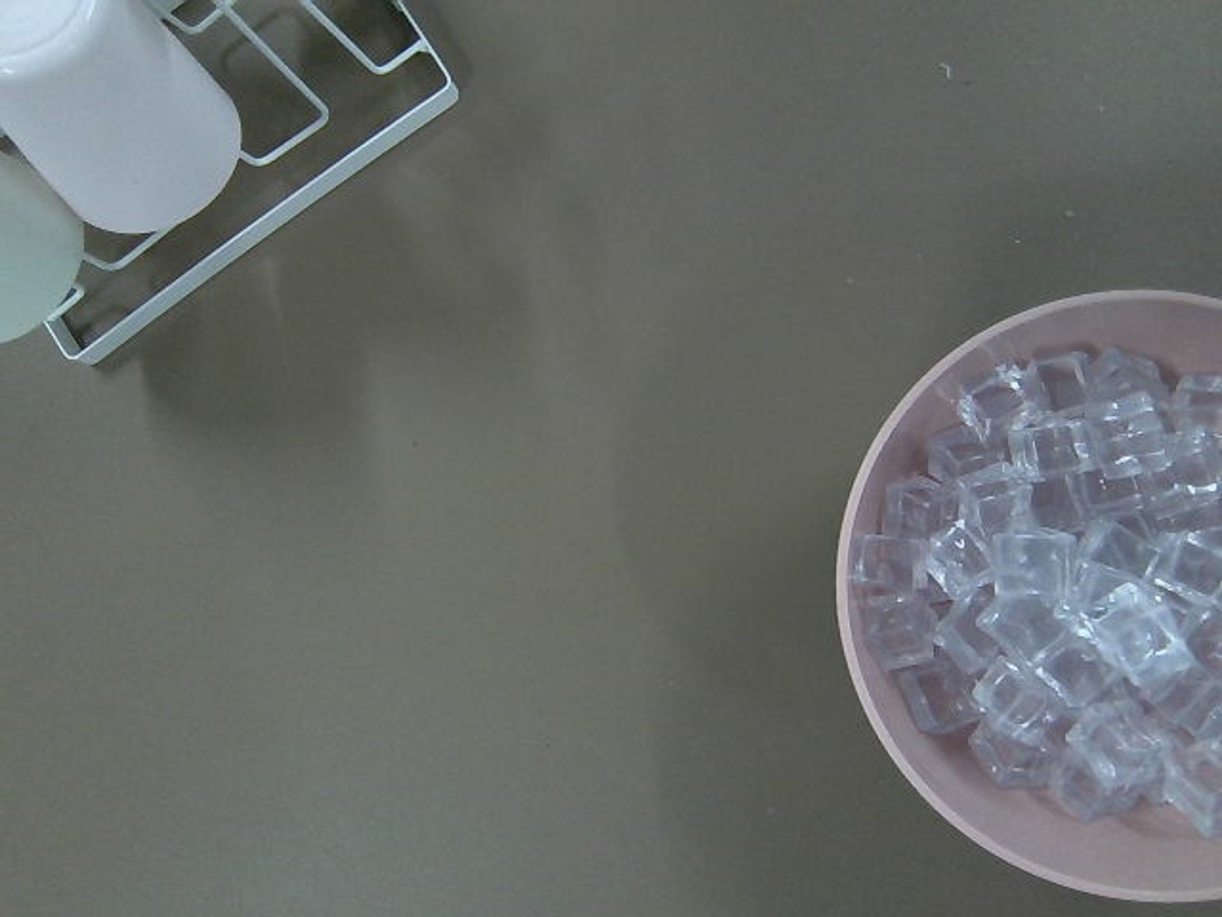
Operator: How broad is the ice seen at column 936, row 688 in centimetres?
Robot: The width of the ice seen at column 936, row 688 is 2.5 cm.
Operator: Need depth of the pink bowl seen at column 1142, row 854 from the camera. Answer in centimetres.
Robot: The camera depth at the pink bowl seen at column 1142, row 854 is 31.2 cm.
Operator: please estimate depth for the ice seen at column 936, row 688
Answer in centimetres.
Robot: Along the camera's viewing axis, the ice seen at column 936, row 688 is 34.6 cm out.
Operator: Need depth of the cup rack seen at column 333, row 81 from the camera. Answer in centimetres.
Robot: Looking through the camera, the cup rack seen at column 333, row 81 is about 43.1 cm away.
